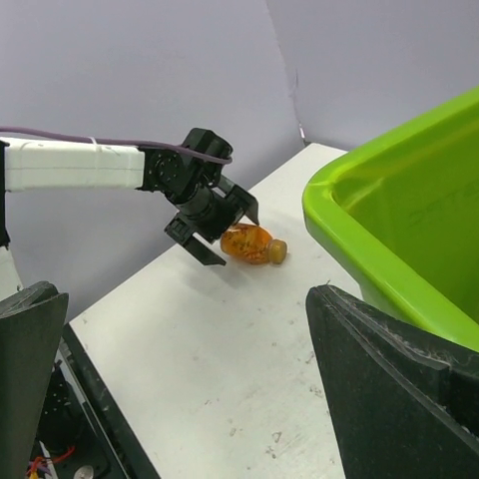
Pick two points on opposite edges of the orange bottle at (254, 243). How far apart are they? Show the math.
Actual size ~ 6.4 cm
Edge pixels: (248, 261), (260, 228)
Size in pixels = sqrt((260 - 248)**2 + (261 - 228)**2) = 35 px
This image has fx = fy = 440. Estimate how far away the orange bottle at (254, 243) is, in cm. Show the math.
Depth = focal length * actual size / size in pixels = 440 * 6.4 / 35 = 80.5 cm
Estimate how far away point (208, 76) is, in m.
0.888
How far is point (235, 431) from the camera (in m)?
0.571
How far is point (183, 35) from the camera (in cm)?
82.9
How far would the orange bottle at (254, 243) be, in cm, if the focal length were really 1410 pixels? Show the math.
Depth = focal length * actual size / size in pixels = 1410 * 6.4 / 35 = 257.8 cm
